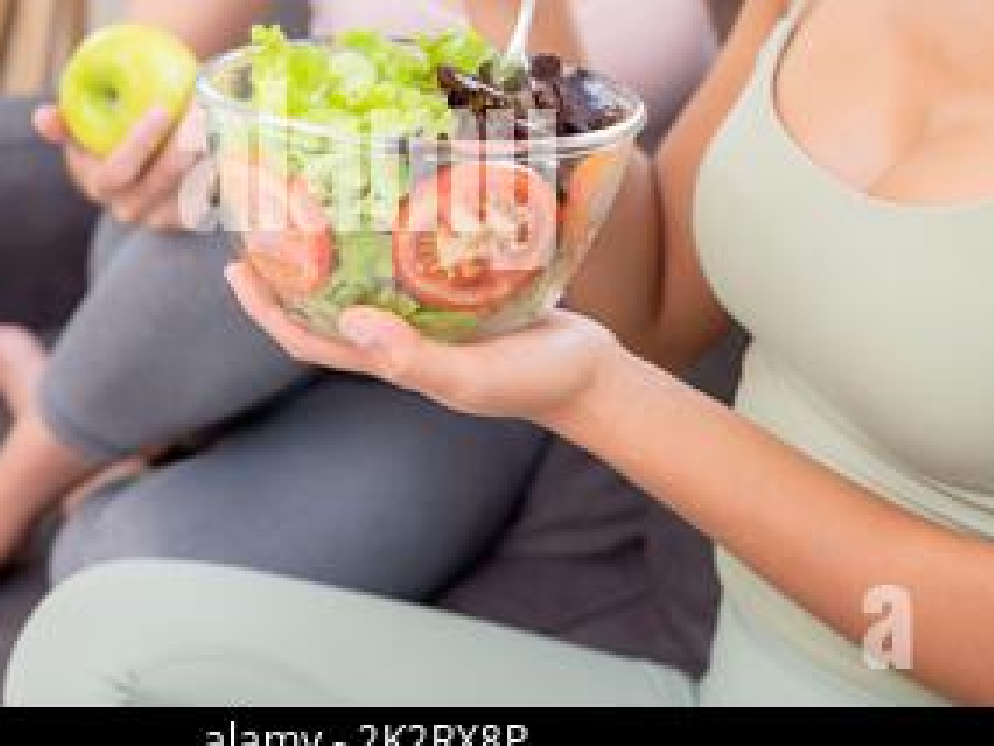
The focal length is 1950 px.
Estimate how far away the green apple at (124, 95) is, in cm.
123.8
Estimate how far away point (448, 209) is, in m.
0.717
